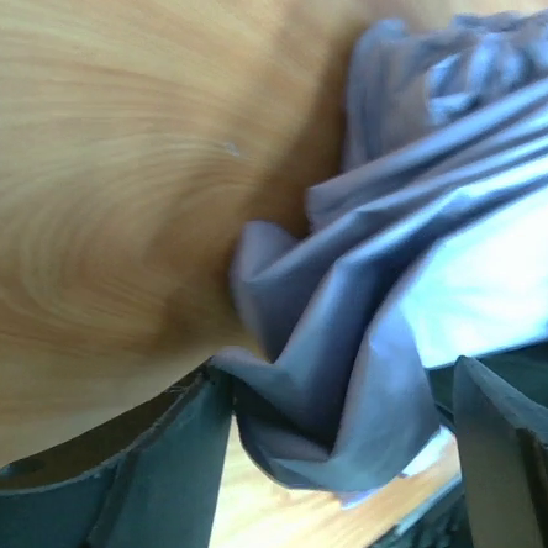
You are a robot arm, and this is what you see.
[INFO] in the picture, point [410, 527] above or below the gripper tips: Below
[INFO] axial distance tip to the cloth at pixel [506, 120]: 5 cm
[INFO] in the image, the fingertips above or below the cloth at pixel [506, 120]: Below
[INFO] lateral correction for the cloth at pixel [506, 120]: Right
